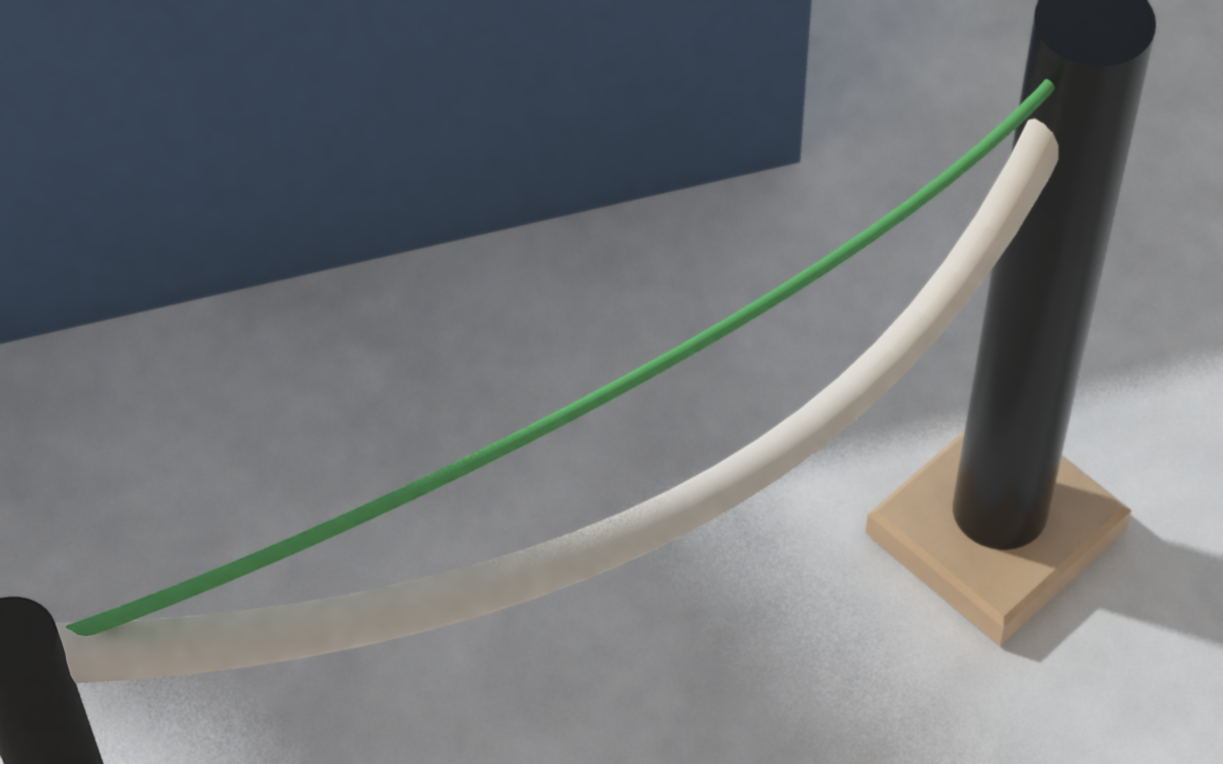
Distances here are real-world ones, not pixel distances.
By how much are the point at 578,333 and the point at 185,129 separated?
14.5cm

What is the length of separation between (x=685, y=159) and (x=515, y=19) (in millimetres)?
102

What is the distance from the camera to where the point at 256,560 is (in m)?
0.55

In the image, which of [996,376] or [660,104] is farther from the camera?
[660,104]

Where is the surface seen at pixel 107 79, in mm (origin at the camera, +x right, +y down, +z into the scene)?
(-147, -88, 844)

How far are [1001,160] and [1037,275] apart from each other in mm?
222

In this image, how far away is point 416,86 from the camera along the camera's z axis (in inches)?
34.80

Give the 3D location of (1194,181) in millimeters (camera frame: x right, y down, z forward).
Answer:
(194, -67, 963)

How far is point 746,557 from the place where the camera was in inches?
34.80

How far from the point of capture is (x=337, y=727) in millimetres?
853

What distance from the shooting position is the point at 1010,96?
98.4 centimetres

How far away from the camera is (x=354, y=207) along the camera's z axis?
0.92 m

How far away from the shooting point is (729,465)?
701 millimetres

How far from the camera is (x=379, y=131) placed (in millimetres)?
897

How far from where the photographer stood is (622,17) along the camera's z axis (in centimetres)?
88.4

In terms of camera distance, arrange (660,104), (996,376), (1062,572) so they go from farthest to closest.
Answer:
1. (660,104)
2. (1062,572)
3. (996,376)

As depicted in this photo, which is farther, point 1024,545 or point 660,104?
point 660,104

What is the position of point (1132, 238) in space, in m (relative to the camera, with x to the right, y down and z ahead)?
(0.171, -0.047, 0.950)

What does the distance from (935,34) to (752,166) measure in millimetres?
89

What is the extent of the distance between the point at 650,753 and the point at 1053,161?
0.23m

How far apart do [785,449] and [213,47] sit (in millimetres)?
238

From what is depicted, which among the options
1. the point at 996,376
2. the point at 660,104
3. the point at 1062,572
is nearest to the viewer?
the point at 996,376
